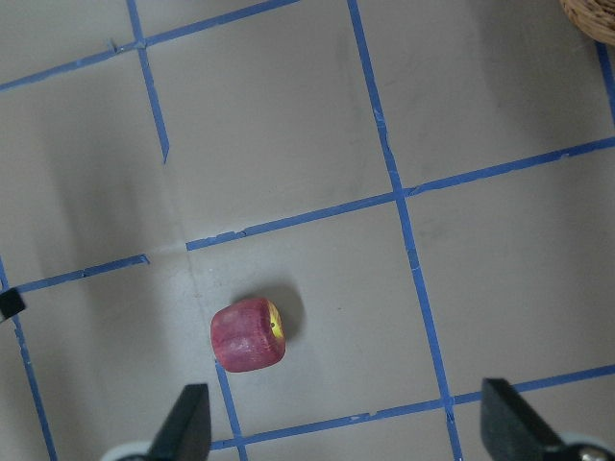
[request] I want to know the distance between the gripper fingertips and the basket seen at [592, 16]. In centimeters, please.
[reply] Close to 41.5 cm.
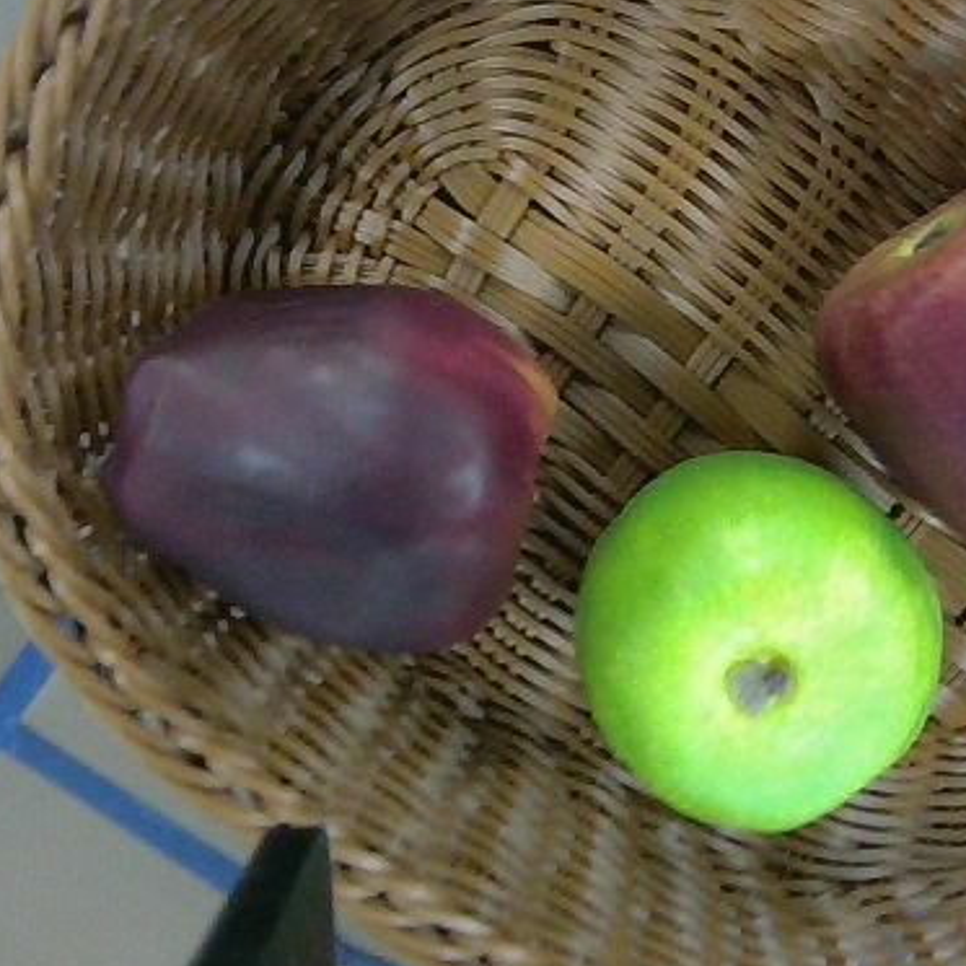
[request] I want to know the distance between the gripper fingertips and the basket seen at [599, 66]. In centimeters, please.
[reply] Close to 18.3 cm.
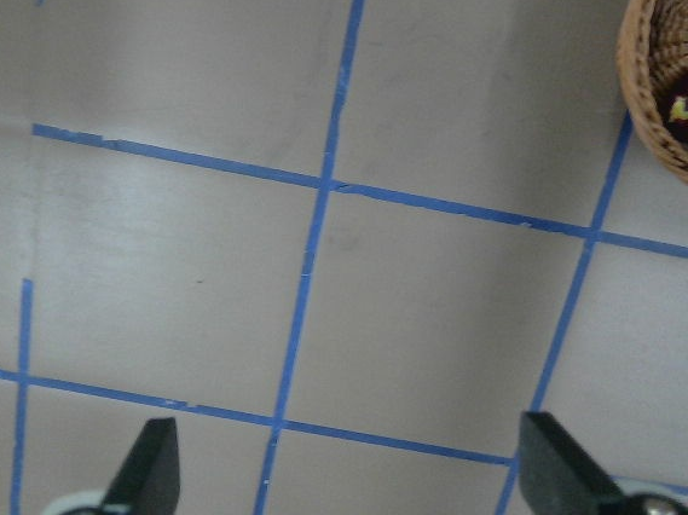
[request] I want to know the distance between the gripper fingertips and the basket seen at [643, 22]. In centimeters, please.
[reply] Close to 35.9 cm.
